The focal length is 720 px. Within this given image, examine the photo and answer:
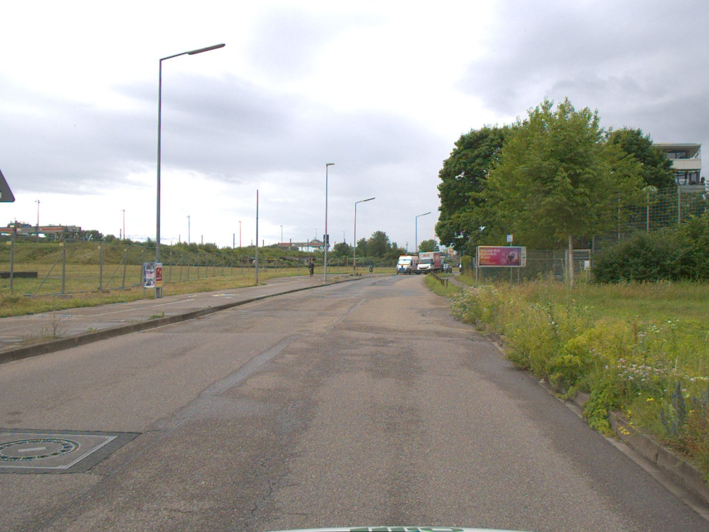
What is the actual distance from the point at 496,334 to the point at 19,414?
10.2m

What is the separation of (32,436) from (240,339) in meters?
7.44

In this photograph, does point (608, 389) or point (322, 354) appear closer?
point (608, 389)

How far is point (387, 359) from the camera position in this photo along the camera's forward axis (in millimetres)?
11104

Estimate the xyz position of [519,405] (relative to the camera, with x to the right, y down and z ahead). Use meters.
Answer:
(1.76, 1.42, 7.61)

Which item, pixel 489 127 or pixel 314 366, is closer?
pixel 314 366

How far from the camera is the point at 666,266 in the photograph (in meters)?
27.9

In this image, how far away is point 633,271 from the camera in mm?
27293

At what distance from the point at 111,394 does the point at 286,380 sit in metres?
2.12

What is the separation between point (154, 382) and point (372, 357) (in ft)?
12.4

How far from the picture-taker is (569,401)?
26.3ft

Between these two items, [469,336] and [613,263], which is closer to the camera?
[469,336]

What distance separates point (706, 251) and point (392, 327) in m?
20.5

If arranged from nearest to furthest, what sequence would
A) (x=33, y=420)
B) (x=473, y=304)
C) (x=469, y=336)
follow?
(x=33, y=420)
(x=469, y=336)
(x=473, y=304)

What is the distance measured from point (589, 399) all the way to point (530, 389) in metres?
1.26

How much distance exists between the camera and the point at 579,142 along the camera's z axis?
2856 centimetres

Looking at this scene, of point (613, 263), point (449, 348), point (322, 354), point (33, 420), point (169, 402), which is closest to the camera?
point (33, 420)

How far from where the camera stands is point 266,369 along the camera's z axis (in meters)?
9.69

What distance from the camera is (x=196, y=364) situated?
33.6 feet

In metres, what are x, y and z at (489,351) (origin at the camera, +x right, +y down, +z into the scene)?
(2.30, 1.39, 12.12)

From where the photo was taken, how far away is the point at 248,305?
23.9 m

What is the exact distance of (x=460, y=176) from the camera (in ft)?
223

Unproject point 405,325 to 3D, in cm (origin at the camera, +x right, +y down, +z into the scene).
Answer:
(118, 132, 1666)
